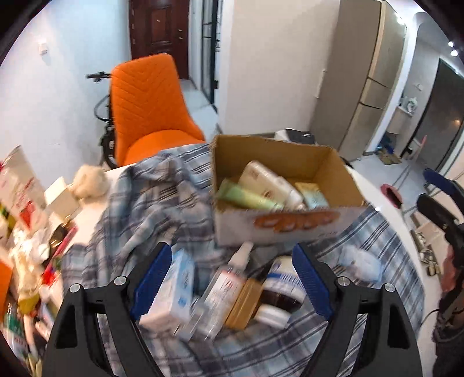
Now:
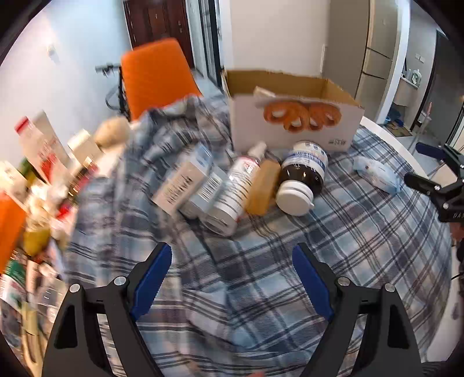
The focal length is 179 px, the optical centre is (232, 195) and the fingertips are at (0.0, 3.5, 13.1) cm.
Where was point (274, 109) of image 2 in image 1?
[266, 219]
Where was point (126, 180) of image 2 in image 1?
[106, 264]
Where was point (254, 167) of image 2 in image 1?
[236, 286]
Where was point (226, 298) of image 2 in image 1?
out of view
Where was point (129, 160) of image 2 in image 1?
[107, 238]
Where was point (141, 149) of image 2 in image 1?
[119, 221]
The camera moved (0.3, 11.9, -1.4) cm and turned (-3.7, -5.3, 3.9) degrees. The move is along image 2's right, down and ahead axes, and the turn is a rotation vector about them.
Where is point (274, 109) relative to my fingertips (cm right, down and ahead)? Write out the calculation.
In image 1: (266, 219)
Lens distortion: too large to triangulate
Depth by eye ≈ 20.1 cm
Right of the camera ≈ 5.3 cm
Down from the camera ≈ -10.8 cm
Offset = (right, down, depth) - fingertips = (5.3, -10.8, 20.1) - (0.0, 3.5, 13.1) = (5.3, -14.3, 7.0) cm
Between the fingers? no
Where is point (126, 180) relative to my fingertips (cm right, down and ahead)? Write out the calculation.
In image 1: (106, 264)
Lens distortion: too large to triangulate
Depth by eye ≈ 22.5 cm
Right of the camera ≈ -15.4 cm
Down from the camera ≈ -2.2 cm
Offset = (right, down, depth) - fingertips = (-15.4, -2.2, 22.5) - (0.0, 3.5, 13.1) = (-15.4, -5.7, 9.4) cm
Between the fingers? no
